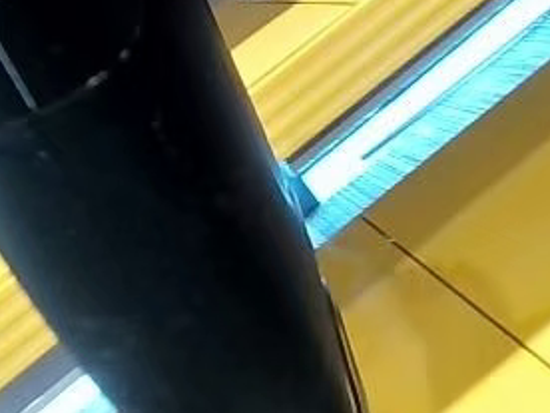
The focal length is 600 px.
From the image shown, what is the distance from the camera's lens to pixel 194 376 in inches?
2.78

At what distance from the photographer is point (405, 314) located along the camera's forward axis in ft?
2.263

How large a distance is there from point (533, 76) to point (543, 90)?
0.045 metres

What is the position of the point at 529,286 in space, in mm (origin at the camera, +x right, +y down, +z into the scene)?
(248, 76, 612)

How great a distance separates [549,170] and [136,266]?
28.33 inches

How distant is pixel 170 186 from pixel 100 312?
0.017 m

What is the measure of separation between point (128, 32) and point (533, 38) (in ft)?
4.262

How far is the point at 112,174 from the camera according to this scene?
55mm

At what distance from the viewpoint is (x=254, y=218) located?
0.065 m

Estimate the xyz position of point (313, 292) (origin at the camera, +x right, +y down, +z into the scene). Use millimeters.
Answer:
(5, 10, 76)

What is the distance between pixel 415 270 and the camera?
72.7cm

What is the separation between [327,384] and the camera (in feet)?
0.270

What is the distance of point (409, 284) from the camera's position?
718 millimetres

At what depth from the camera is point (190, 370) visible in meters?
0.070

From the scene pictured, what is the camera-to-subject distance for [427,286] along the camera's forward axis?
0.700 metres

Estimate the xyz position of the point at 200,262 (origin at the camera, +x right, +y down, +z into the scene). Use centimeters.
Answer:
(-0.8, 0.6, 6.3)

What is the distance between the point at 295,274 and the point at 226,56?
2.7 cm
